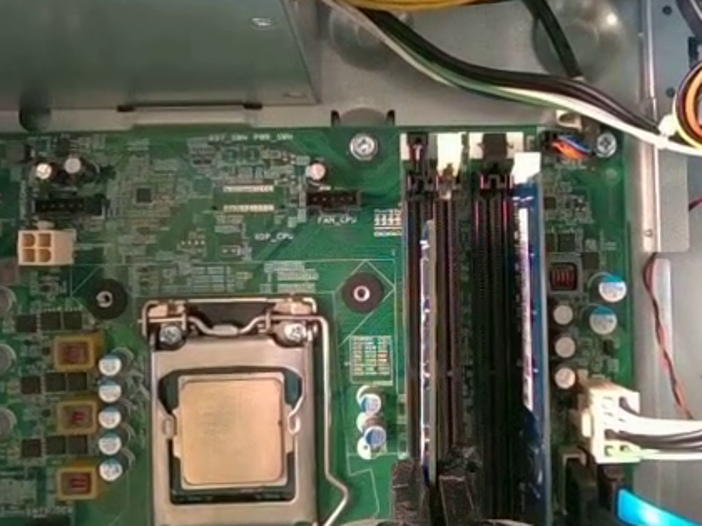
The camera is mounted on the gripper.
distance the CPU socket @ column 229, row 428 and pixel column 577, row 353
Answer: 0.103m.
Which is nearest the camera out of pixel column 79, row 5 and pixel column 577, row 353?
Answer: Pixel column 79, row 5.
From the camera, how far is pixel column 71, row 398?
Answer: 0.196m.
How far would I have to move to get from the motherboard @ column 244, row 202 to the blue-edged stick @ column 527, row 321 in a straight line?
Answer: 0.088m.
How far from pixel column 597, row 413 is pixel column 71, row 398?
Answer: 0.148m.
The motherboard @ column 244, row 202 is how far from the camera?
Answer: 0.198m.
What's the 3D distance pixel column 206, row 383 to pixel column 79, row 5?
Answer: 0.110m.
